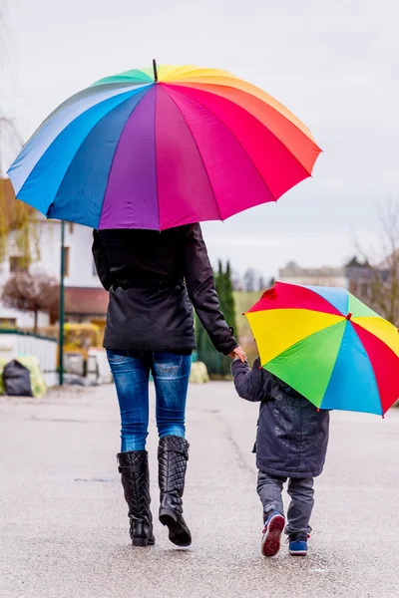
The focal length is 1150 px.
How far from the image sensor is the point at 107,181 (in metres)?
5.13

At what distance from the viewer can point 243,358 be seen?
5395mm

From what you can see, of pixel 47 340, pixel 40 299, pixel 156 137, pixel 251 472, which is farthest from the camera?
pixel 40 299

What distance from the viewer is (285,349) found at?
5.21m

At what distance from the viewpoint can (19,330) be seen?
28.0 meters

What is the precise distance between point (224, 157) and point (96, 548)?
1.91m

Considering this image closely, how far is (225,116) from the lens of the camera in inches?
206

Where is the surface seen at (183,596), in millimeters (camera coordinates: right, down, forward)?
(-63, 1132, 4355)

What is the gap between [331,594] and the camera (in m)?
4.52

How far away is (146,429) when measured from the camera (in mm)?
5504

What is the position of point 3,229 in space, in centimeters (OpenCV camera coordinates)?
(-359, -127, 2100)

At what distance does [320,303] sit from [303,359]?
29 cm

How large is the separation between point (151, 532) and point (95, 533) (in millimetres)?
530

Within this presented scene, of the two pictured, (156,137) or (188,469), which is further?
(188,469)

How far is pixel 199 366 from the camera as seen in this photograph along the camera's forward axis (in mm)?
51781

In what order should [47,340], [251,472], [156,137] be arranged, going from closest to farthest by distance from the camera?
[156,137] → [251,472] → [47,340]

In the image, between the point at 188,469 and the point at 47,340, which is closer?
the point at 188,469

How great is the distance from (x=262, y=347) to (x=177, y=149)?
98cm

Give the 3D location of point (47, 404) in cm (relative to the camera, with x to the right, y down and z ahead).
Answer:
(-272, 188, 2050)

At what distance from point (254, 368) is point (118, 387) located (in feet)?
2.14

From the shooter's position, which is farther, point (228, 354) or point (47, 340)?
point (47, 340)

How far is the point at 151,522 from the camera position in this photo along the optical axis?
5.43 m

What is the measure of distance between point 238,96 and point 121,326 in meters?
1.21
